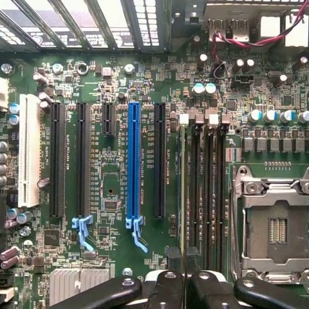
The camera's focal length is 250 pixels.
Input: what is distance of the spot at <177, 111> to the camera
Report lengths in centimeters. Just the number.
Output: 20.8
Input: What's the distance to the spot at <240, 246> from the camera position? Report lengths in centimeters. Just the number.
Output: 20.1
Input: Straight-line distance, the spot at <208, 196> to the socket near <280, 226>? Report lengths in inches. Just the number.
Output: 2.5
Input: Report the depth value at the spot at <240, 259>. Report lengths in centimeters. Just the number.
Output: 20.0
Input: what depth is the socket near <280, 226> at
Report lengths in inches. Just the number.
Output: 7.9
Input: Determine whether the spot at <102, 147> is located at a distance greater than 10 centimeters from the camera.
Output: yes
